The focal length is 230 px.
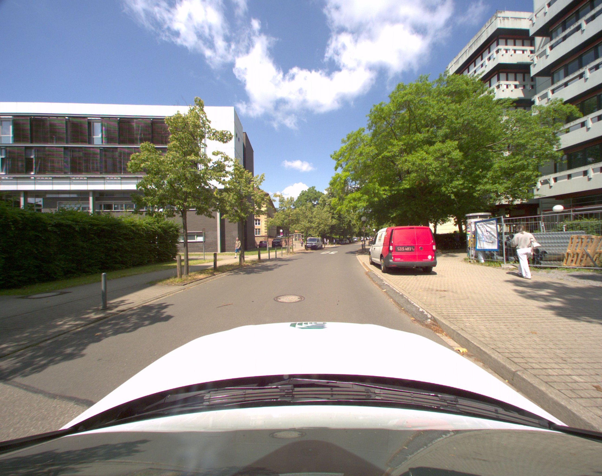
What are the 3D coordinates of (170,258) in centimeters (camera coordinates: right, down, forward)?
(-978, 153, 1637)

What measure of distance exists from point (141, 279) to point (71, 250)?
10.9ft

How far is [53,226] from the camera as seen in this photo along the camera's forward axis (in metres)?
8.46

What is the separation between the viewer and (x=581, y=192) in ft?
72.2

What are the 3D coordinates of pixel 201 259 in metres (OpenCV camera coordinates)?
(-8.71, 1.89, 18.92)

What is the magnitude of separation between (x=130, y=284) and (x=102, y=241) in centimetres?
476

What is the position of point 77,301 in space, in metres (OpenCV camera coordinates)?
(-5.89, 1.65, 5.82)

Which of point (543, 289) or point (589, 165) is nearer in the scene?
point (543, 289)

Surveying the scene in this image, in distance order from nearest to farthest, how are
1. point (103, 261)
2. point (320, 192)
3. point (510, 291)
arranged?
point (510, 291) → point (103, 261) → point (320, 192)

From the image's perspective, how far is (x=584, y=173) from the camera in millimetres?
21782

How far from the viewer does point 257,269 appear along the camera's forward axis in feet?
37.5

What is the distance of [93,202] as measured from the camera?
26.4 meters

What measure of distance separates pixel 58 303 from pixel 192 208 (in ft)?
19.1

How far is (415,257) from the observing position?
8003 mm

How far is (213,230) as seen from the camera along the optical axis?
2754cm

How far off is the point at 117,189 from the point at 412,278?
31.8 metres

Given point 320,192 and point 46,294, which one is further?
point 320,192

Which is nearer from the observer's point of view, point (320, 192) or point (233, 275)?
point (233, 275)

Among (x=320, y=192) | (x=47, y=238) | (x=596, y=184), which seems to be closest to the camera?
(x=47, y=238)

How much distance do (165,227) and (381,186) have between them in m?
17.7

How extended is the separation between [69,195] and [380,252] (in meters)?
36.1

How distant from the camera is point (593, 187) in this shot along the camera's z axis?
20260 mm

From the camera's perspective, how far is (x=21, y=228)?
7473mm
